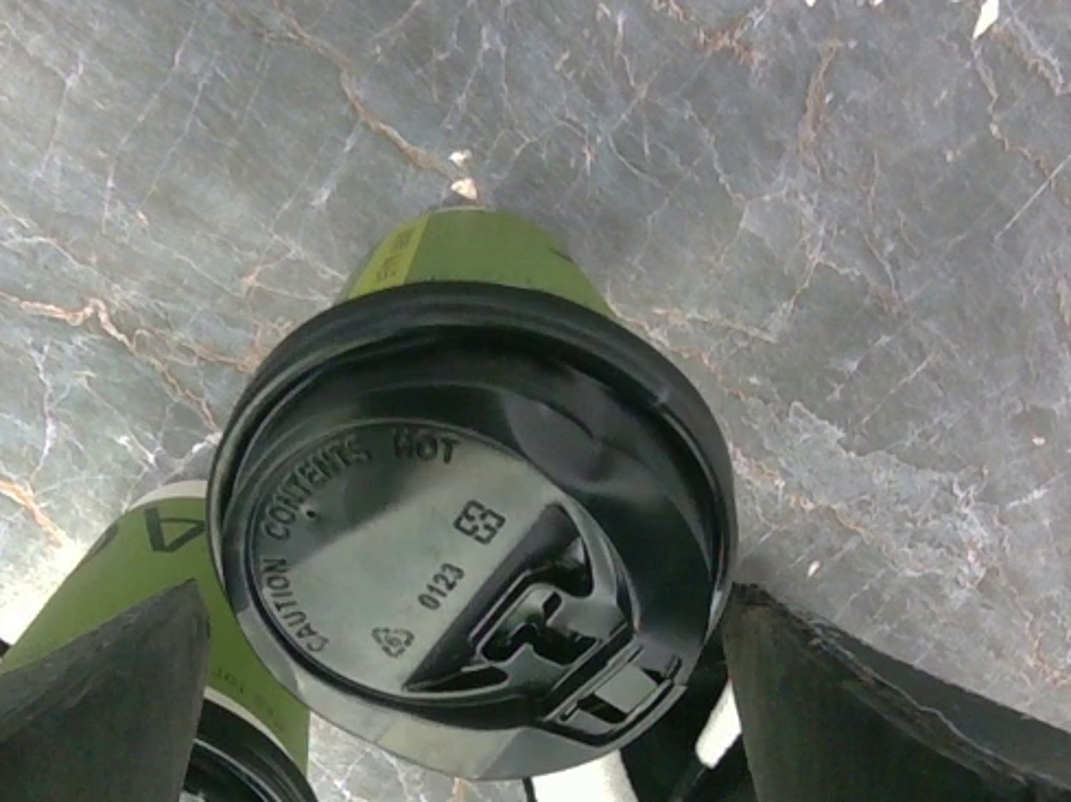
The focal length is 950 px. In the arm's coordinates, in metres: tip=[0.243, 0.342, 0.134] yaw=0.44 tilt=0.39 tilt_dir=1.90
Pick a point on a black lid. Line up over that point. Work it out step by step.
Black lid: pixel (475, 492)
Spot straight below the gripper: (463, 587)
Offset right in the image: about 0.002 m
Offset up in the image: about 0.017 m
Image right, in the arm's axes = (cos(yaw), sin(yaw)) = (cos(0.44), sin(0.44)) = (0.905, 0.426)
Image up, in the arm's axes = (-sin(yaw), cos(yaw)) = (-0.426, 0.905)
Move = offset right * image right + offset up * image up = 0.002 * (0.905, 0.426) + 0.017 * (-0.426, 0.905) = (-0.005, 0.016) m
New position = tip + move = (0.243, 0.342) + (-0.005, 0.016) = (0.238, 0.358) m
Length of the move = sqrt((-0.005)^2 + 0.016^2) = 0.017 m
Already lined up (within 0.02 m)? 0.017 < 0.02, so yes
